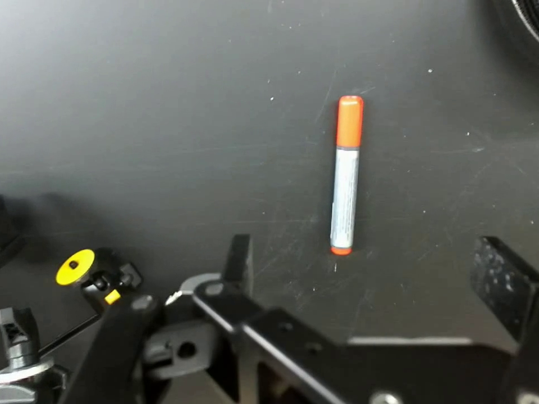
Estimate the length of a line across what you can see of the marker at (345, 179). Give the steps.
Physical size ≈ 13.1 cm
Edges: (340, 255), (351, 96)
Apparent size = √((351 − 340)² + (255 − 96)²) = 159 px
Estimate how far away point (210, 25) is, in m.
0.30
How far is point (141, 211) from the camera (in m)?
0.35
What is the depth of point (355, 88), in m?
0.32
